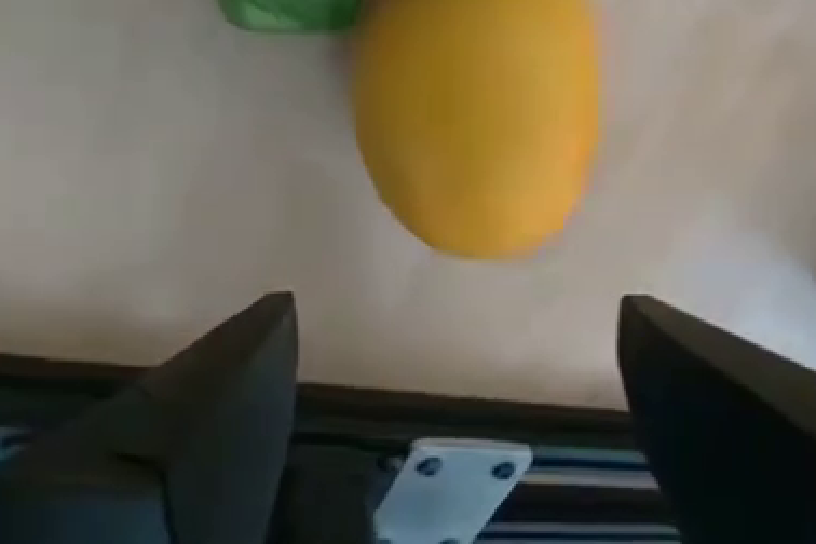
Looking at this frame, how far are the fingertips from the smooth yellow lemon at (473, 87) in m? Digits only.
0.050
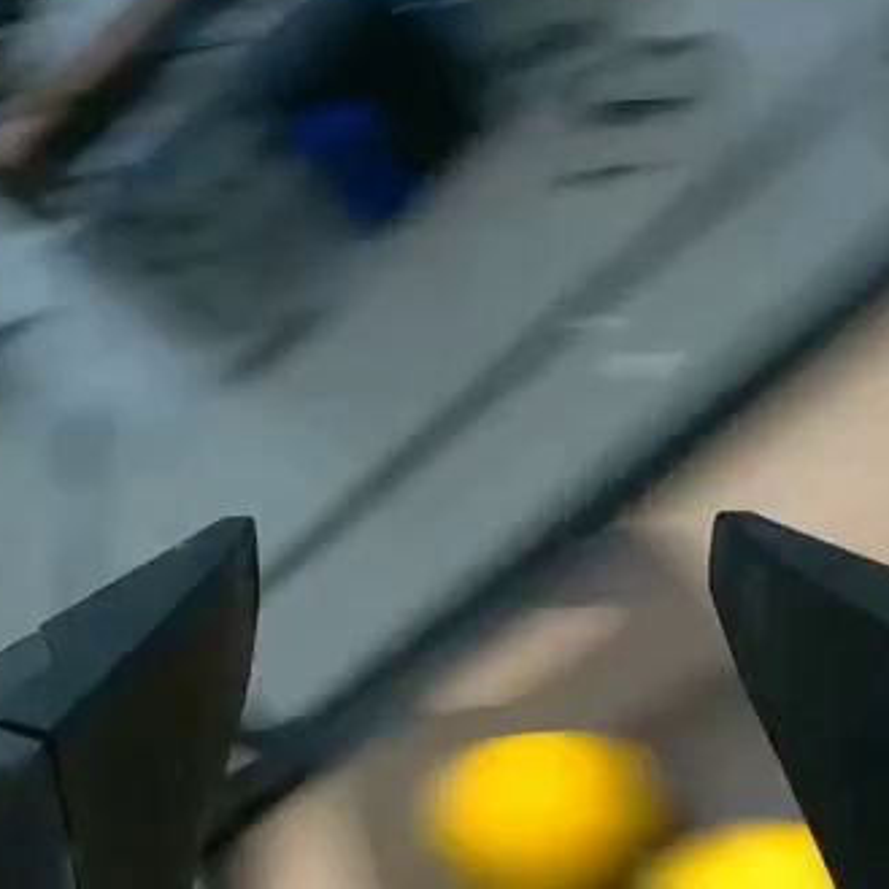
Looking at this frame, how far are the fingertips from the yellow lemon at (544, 798) in m? Digits only.
0.193
